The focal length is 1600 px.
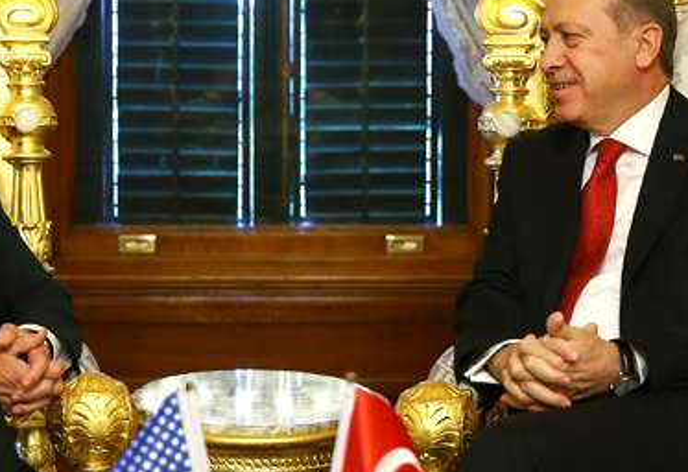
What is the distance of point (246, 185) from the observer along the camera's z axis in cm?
496

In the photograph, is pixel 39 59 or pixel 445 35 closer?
pixel 39 59

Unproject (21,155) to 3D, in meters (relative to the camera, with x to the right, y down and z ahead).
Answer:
(-0.63, -0.16, 3.10)

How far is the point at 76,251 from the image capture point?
487 centimetres

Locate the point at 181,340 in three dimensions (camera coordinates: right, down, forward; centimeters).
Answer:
(-49, 31, 481)

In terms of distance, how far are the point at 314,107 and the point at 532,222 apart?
2145mm

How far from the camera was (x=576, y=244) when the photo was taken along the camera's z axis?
111 inches

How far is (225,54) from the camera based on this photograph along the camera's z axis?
4891 mm

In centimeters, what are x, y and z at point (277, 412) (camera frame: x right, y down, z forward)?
(-12, 32, 293)

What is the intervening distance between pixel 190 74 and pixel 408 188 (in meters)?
0.77

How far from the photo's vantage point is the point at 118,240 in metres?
4.87

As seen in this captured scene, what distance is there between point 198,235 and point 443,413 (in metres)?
2.41

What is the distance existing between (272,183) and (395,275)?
1.62ft

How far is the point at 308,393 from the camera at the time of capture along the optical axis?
3.11 metres

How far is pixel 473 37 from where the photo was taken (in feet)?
15.1

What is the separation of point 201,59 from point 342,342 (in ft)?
3.17

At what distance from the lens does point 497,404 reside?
2937mm

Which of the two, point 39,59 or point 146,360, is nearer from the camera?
point 39,59

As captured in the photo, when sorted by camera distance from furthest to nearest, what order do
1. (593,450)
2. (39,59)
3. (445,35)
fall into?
(445,35), (39,59), (593,450)

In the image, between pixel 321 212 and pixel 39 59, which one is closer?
pixel 39 59

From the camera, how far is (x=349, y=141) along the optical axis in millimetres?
4959

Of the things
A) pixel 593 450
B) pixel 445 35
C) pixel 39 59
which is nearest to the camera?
pixel 593 450

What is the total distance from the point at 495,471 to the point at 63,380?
76cm
